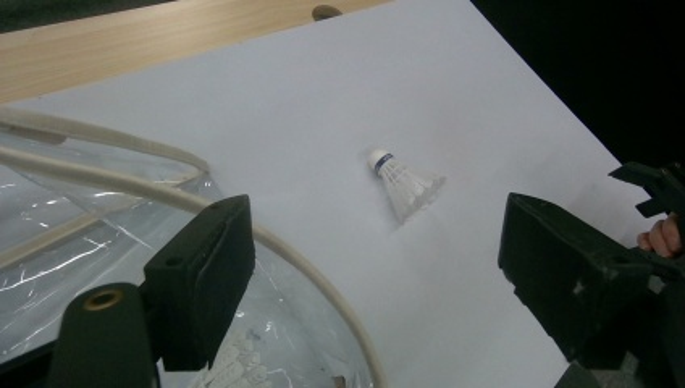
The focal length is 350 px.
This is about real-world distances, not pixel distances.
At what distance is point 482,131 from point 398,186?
188 mm

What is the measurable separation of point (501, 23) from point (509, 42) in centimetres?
3.9

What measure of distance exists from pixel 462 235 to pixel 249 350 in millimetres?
249

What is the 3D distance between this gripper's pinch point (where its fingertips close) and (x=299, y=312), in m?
0.222

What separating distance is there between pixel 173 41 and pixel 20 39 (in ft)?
0.459

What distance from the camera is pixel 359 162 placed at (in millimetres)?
388

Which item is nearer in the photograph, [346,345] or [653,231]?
[346,345]

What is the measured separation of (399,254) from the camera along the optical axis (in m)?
0.358

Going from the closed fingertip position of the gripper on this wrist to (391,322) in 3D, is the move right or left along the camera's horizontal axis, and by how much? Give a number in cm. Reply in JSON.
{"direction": "right", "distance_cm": 3.6}

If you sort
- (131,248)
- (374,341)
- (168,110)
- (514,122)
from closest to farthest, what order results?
1. (131,248)
2. (374,341)
3. (168,110)
4. (514,122)

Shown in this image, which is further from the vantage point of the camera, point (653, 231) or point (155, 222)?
point (653, 231)

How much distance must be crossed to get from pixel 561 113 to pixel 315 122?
15.14 inches

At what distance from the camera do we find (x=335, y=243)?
0.343 meters

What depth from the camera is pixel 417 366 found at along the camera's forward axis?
0.319m

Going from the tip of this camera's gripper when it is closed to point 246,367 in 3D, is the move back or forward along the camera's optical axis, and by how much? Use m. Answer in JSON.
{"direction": "forward", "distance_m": 0.165}

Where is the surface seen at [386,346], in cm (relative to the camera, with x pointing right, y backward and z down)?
(4.0, -31.8, 13.9)

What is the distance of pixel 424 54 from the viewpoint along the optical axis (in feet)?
1.608

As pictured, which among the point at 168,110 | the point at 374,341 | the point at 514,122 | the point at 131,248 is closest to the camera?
the point at 131,248

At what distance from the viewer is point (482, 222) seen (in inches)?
15.97

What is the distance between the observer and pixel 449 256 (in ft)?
1.231

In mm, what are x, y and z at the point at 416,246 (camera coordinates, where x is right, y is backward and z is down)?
(77, -368, 55)

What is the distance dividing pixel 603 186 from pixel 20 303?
0.649 m

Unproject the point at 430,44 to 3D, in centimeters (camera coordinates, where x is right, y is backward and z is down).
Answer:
(12.6, -50.2, -21.5)

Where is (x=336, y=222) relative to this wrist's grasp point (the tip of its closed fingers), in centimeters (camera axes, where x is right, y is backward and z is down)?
(-1.6, -23.9, 2.1)

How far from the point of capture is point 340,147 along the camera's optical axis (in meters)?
0.387

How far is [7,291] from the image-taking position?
0.252m
